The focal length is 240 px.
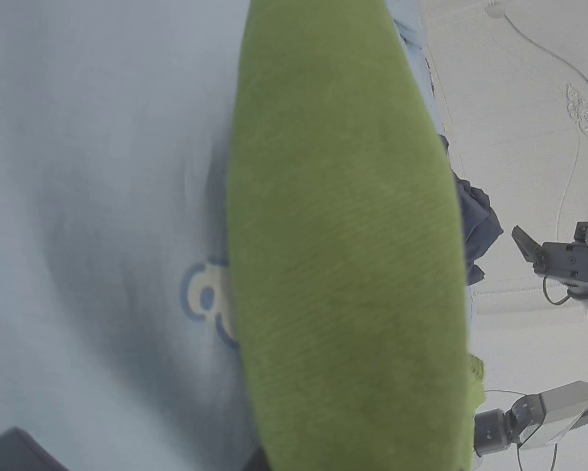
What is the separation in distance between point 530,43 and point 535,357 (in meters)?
1.228

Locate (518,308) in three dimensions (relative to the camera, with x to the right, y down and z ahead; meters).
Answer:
(0.735, 0.251, 0.566)

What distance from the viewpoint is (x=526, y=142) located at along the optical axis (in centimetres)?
56.3

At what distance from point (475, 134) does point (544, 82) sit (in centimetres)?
36.6

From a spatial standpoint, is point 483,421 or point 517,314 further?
point 517,314

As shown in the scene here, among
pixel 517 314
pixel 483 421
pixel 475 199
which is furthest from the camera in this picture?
pixel 517 314

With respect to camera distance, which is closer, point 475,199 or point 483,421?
point 483,421

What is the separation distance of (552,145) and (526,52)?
0.436 meters

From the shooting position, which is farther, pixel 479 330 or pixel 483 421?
pixel 479 330

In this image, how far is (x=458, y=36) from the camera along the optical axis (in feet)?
2.392

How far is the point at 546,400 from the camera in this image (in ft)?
0.686

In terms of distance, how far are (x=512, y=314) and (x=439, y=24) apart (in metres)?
1.319

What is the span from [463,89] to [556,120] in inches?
15.21

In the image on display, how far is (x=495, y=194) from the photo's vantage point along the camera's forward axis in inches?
25.58

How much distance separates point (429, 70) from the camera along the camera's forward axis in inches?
31.70

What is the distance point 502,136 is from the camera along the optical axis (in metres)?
0.626

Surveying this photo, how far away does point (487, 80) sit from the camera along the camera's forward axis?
65.5 centimetres

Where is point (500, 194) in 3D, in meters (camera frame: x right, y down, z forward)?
(0.702, -0.147, 0.638)

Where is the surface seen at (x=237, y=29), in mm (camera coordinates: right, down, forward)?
(-39, -118, 117)

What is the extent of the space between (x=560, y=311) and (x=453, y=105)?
2.872ft

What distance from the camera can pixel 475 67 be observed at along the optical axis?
2.246ft

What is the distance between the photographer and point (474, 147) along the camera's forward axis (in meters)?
0.702

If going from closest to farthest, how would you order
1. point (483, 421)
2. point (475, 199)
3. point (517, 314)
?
1. point (483, 421)
2. point (475, 199)
3. point (517, 314)
